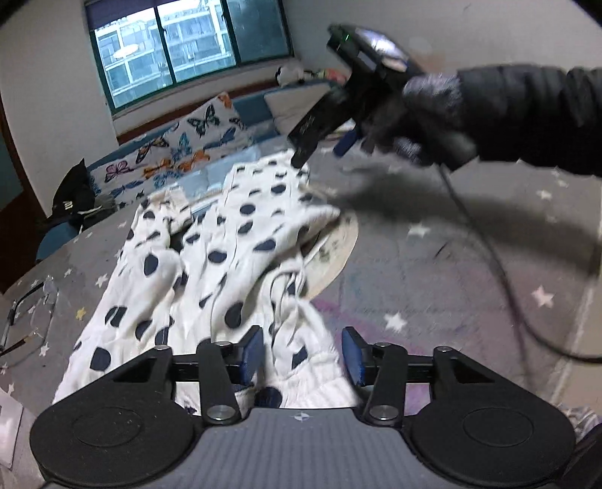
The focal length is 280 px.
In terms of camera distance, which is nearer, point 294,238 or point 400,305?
point 400,305

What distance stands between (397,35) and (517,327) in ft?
7.39

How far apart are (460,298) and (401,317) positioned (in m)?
0.05

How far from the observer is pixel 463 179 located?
32.8cm

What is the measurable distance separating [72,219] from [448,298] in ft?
5.35

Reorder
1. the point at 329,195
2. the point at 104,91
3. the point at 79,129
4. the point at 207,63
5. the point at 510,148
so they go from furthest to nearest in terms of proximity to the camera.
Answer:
1. the point at 207,63
2. the point at 104,91
3. the point at 79,129
4. the point at 329,195
5. the point at 510,148

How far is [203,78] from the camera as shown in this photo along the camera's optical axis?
6.921ft

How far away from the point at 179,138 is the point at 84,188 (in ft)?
2.40

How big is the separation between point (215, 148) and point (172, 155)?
0.29 metres

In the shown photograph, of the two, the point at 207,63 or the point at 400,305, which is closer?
the point at 400,305

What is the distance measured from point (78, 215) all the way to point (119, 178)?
44.4 centimetres

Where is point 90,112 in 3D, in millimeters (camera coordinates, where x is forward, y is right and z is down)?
(1332, -1502, -1077)

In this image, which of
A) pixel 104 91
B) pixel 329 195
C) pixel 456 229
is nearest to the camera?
pixel 456 229

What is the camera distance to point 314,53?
2.27m

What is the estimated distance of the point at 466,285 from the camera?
0.19 meters

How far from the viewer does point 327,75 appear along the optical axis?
6.947 feet

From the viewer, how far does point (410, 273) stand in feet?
0.71

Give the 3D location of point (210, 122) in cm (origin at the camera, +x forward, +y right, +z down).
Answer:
(166.2, -61.8, -96.6)

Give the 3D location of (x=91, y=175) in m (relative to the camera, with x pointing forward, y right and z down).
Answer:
(1.399, -1.388, -0.581)

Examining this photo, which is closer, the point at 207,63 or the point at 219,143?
the point at 219,143

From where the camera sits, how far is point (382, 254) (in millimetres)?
242

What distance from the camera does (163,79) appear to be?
200.4 cm

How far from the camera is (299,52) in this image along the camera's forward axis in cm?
241.2
